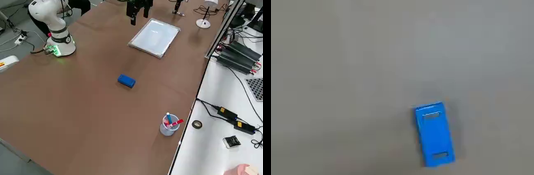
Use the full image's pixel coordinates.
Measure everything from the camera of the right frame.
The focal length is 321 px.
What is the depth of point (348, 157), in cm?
58.7
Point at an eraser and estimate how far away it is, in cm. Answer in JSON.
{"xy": [435, 133], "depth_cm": 55.9}
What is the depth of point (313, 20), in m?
0.574
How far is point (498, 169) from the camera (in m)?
0.597
